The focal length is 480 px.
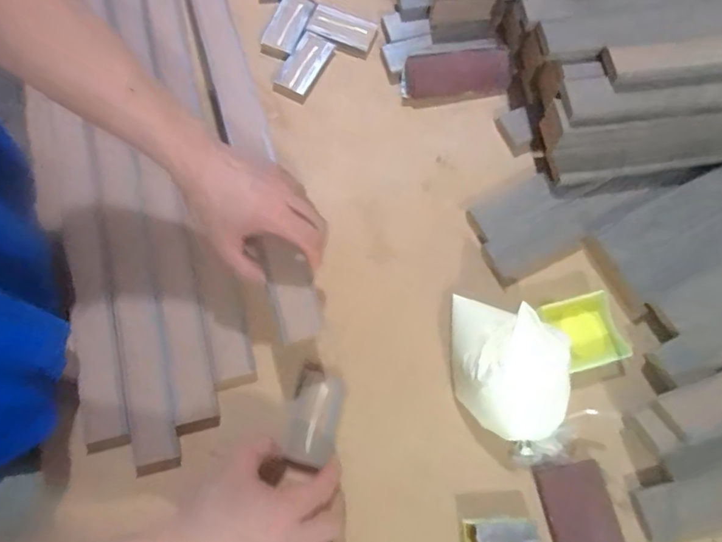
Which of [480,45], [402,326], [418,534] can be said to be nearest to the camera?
[418,534]

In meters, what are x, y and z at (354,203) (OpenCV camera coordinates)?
(-0.009, -0.074, 0.526)

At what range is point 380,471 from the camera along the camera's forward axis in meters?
0.448

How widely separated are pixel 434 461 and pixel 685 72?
43.7 cm

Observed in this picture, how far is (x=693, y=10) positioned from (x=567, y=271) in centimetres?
27.8

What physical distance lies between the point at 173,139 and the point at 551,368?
37.5 cm

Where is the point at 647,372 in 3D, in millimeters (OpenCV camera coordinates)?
(263, 94, 474)

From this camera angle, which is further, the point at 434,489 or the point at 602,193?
the point at 602,193

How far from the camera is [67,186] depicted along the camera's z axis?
47.5cm

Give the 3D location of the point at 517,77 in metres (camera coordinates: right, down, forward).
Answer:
(0.174, -0.217, 0.560)

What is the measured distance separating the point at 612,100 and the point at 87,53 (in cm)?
47.2

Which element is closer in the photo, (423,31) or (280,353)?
(280,353)

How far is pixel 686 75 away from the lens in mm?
490

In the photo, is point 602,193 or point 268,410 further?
point 602,193

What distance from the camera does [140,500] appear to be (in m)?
0.419

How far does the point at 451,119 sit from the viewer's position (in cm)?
55.5

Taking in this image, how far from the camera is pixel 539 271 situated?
503 millimetres

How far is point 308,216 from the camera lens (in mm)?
416

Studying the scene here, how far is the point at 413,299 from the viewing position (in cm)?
50.0

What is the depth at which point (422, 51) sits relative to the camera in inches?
21.87

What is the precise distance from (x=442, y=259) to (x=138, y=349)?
1.037 ft

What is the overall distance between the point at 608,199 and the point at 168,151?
432 mm

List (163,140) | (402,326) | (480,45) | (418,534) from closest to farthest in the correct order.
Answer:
(163,140), (418,534), (402,326), (480,45)
